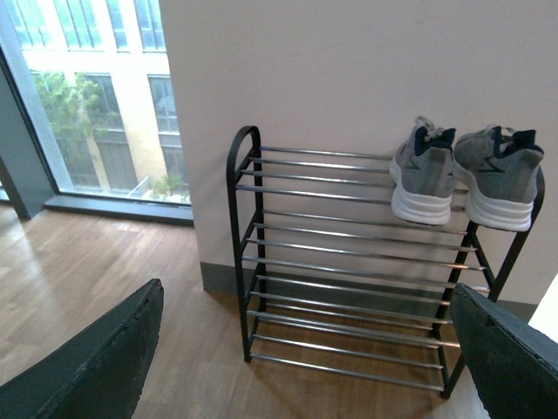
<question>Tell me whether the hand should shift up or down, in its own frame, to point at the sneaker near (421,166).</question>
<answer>down</answer>
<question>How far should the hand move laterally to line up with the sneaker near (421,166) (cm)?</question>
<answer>19.1 right</answer>
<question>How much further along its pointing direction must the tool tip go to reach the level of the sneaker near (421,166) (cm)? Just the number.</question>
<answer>38.0</answer>
